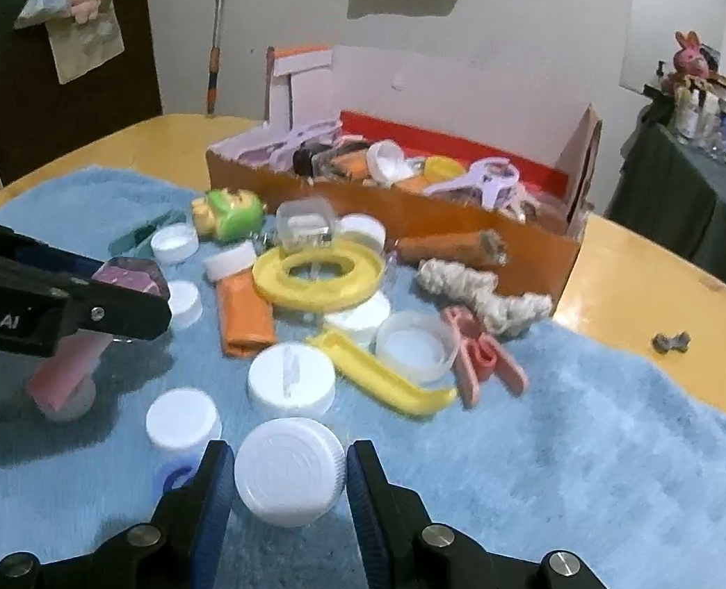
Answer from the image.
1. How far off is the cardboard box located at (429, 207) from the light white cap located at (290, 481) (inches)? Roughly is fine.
7
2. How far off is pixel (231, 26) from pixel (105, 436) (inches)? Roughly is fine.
64
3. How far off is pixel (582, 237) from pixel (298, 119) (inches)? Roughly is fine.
12
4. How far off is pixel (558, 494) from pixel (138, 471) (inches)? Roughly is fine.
7
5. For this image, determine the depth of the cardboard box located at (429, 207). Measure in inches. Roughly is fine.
10
